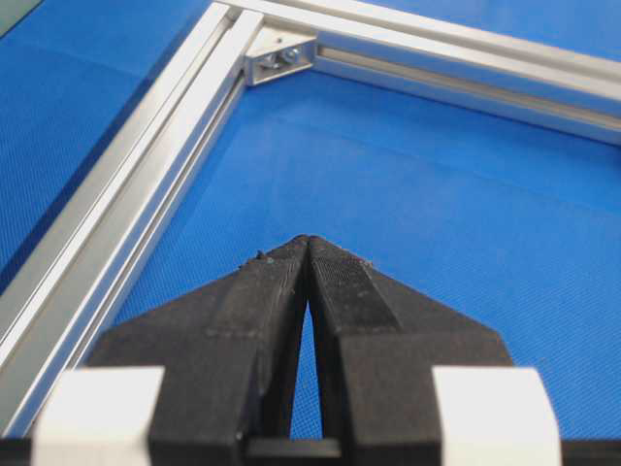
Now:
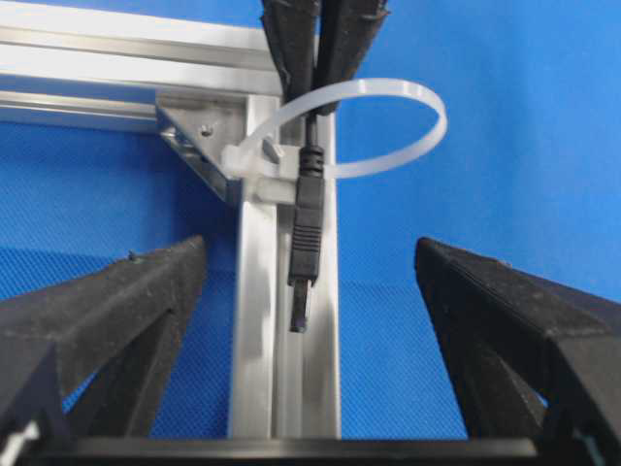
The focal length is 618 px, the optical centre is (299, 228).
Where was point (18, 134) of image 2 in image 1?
[541, 132]
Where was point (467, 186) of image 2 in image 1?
out of view
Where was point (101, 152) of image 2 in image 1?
[597, 152]
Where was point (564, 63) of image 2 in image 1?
out of view
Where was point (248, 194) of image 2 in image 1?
out of view
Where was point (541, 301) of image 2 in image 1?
on the gripper
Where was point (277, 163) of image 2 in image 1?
out of view
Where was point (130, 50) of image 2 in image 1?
out of view
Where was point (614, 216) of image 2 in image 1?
out of view
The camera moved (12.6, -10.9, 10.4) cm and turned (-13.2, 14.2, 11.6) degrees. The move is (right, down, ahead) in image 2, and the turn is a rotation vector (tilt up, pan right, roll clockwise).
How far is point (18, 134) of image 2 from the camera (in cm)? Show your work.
In image 1: (541, 132)
Lens distortion: small
Corrected for the turn = (541, 132) rotated by (13.2, -14.2, -11.6) degrees = (350, -44)
Shift in x = 350 − 18 = 332 px
Pixels from centre = 350 − 299 = 51 px
Depth = (focal length × move right − pixels from centre × move ahead) / shift = (618 × 12.6 − 51 × 10.4) / 332 = (7786.8 − 530.4) / 332 = 7256.4 / 332 = 21.9 cm
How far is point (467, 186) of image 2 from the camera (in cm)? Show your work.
In image 1: out of view, so can't triangulate
Depth by eye ≈ 23.7 cm
